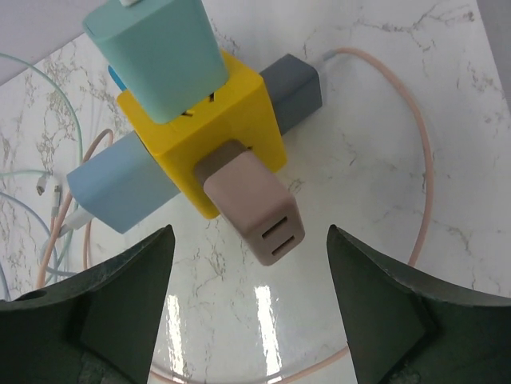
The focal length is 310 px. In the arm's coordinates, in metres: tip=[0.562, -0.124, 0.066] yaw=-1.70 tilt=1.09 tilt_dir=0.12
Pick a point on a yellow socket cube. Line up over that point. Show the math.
Yellow socket cube: pixel (239, 112)
Spot straight below the gripper: (250, 236)
Offset right in the image ≈ 0.005 m, ignoring height (the point only appears left of the landing spot because of the viewpoint)
Offset up in the image ≈ 0.053 m
Image right, in the arm's axes = (cos(yaw), sin(yaw)) = (cos(-1.70), sin(-1.70)) = (-0.129, -0.992)
Image up, in the arm's axes = (-sin(yaw), cos(yaw)) = (0.992, -0.129)
Move = offset right × image right + offset up × image up = 0.005 × (-0.129, -0.992) + 0.053 × (0.992, -0.129) = (0.052, -0.012) m
New position = tip + move = (0.562, -0.124) + (0.052, -0.012) = (0.614, -0.136) m
Distance to move = √(0.052² + (-0.012)²) = 0.053 m
Lined up before the move (within 0.02 m)? 0.053 ≥ 0.02, so no
